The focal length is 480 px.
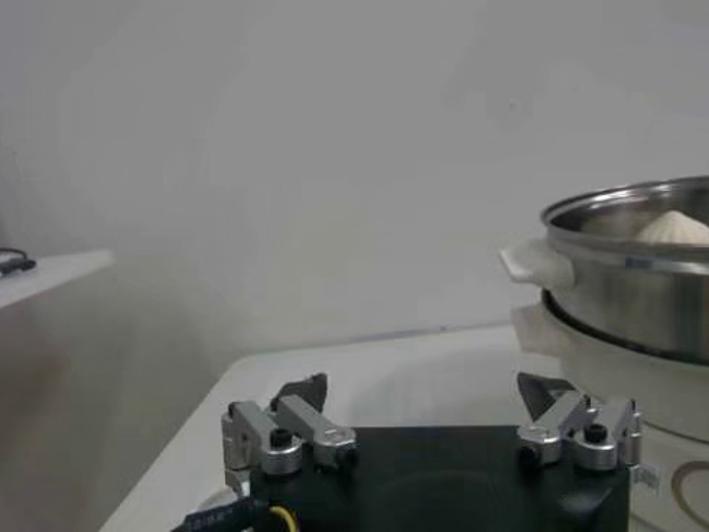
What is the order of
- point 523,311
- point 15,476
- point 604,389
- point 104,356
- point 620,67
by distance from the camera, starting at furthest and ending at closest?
point 15,476, point 104,356, point 620,67, point 523,311, point 604,389

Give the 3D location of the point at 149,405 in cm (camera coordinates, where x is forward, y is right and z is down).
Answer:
(84.2, -34.9, 23.9)

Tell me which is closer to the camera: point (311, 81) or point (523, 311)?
point (523, 311)

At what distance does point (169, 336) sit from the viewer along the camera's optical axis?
31.58 inches

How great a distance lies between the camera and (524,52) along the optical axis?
0.627m

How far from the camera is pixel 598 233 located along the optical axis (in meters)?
0.451

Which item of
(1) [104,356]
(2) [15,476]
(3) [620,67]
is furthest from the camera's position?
(2) [15,476]

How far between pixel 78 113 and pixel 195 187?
0.626ft

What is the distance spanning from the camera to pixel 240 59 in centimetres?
67.5

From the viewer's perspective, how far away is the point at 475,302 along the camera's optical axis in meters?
0.727

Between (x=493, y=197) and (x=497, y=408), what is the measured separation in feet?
1.025

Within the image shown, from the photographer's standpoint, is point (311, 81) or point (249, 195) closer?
point (311, 81)

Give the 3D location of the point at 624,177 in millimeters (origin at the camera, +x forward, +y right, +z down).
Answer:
(652, 391, -129)

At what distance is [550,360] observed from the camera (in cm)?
59.0

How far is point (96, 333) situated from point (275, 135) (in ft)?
1.462

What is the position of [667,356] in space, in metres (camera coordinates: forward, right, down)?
(0.271, 0.191, 0.055)

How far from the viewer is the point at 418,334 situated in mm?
745

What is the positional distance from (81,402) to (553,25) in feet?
3.131

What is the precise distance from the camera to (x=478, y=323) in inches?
28.92

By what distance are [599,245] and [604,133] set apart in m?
0.435

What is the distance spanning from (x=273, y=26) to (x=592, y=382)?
1.956 ft

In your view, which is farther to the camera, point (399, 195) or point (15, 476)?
point (15, 476)

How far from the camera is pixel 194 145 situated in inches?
28.10
